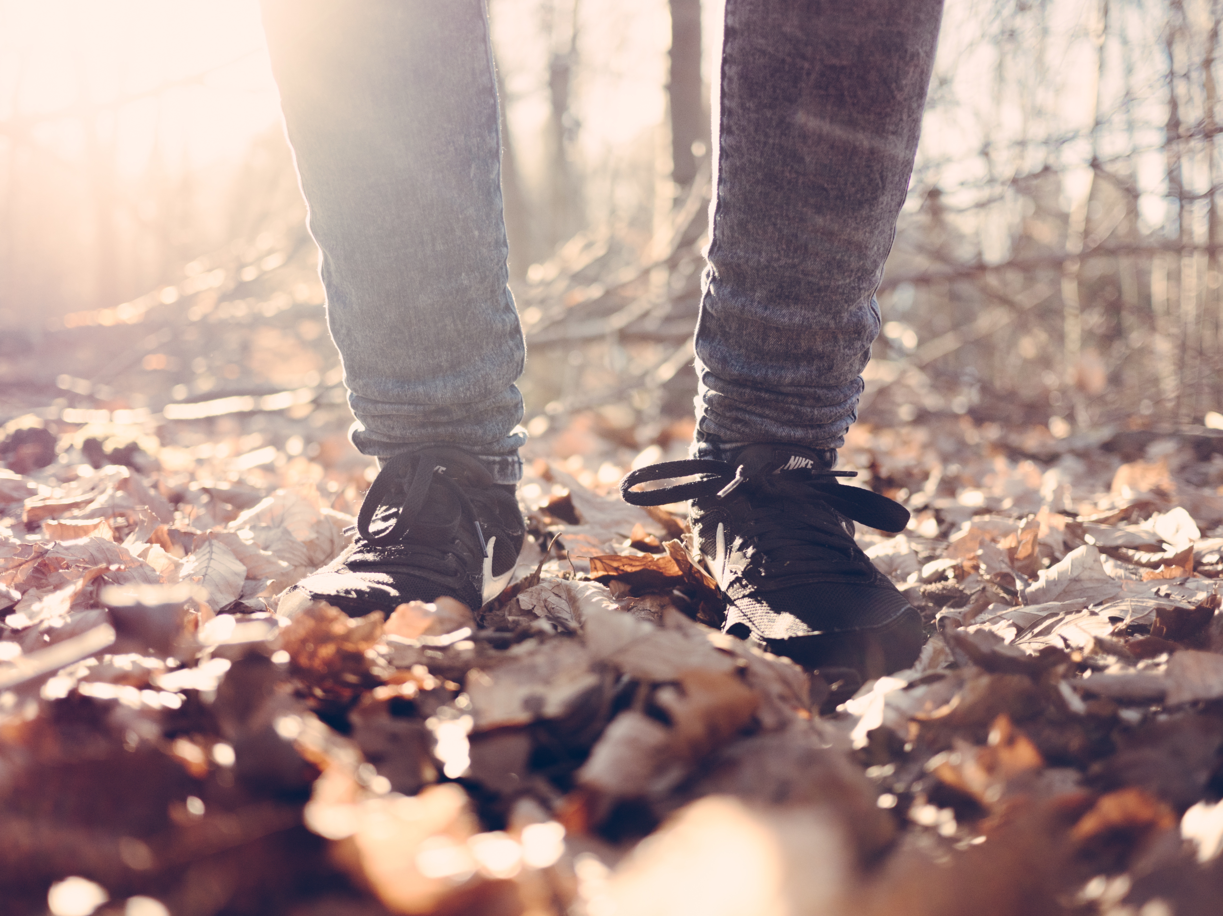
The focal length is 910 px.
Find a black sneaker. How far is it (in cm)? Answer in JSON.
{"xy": [794, 555], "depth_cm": 51.2}
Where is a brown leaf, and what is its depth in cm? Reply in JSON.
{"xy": [532, 685], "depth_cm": 40.6}
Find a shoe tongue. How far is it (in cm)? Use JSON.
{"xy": [779, 459], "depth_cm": 55.7}
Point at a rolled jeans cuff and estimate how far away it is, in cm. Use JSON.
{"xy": [483, 454], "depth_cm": 59.9}
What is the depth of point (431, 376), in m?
0.56
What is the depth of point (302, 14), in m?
0.50
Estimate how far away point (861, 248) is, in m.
0.53
